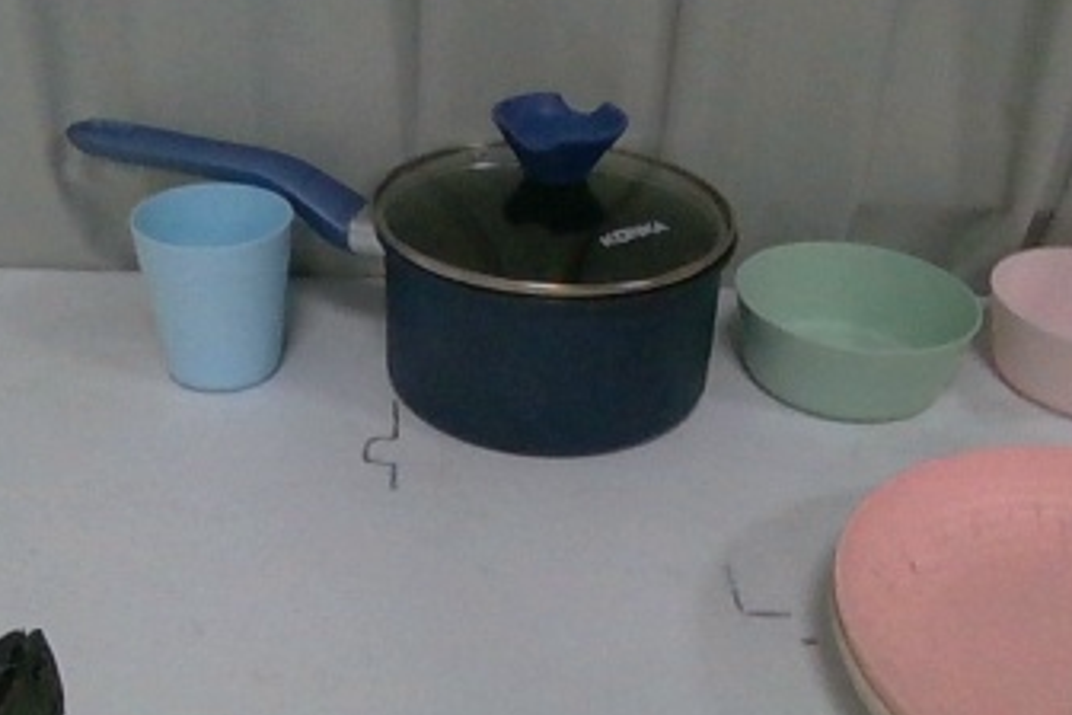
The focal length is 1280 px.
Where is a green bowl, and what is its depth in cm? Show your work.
Pixel: (831, 301)
Edges: (741, 331), (974, 331)
Apparent size = 974 − 741 = 233 px
True size ≈ 11.6 cm
Depth = focal length × true size ÷ apparent size = 1280 × 11.6 ÷ 233 = 63.7 cm
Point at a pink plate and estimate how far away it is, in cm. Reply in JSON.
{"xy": [993, 572], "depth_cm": 50.1}
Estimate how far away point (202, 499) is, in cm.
55.0
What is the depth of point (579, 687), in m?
0.456
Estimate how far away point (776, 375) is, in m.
0.616
